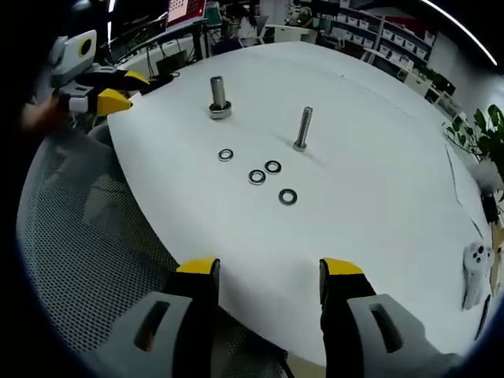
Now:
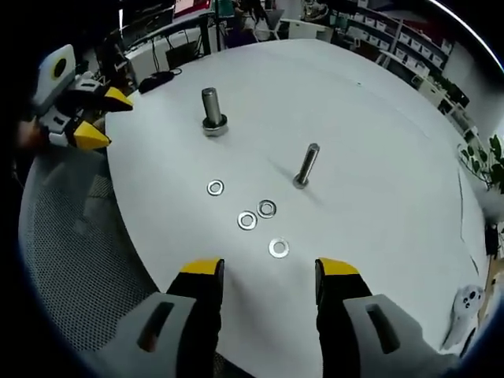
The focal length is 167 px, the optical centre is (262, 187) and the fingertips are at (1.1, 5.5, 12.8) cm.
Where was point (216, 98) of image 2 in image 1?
[222, 85]
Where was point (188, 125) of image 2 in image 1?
[195, 112]
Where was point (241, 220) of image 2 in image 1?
[251, 177]
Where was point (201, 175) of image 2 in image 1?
[211, 146]
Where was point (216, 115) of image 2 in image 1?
[221, 100]
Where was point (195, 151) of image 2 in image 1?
[203, 130]
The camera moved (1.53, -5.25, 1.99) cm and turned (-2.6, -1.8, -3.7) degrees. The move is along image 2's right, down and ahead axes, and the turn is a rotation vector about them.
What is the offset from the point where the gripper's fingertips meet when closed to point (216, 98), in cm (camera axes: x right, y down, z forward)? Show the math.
Match in image 1: (222, 85)
Lens distortion: too large to triangulate
Depth ≈ 17.8 cm
Right of the camera ≈ -5.7 cm
Down from the camera ≈ -11.0 cm
Offset = (right, down, depth) − fingertips = (-5.7, -11.0, 17.8) − (1.1, 5.5, 12.8) = (-6.8, -16.5, 5.0) cm
Is that point where the fingertips would close? no
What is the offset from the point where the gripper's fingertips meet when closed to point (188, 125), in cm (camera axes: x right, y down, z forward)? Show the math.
Match in image 1: (195, 112)
Lens distortion: too large to triangulate
Depth ≈ 23.3 cm
Right of the camera ≈ -11.8 cm
Down from the camera ≈ -9.9 cm
Offset = (right, down, depth) − fingertips = (-11.8, -9.9, 23.3) − (1.1, 5.5, 12.8) = (-12.9, -15.4, 10.5) cm
Is that point where the fingertips would close? no
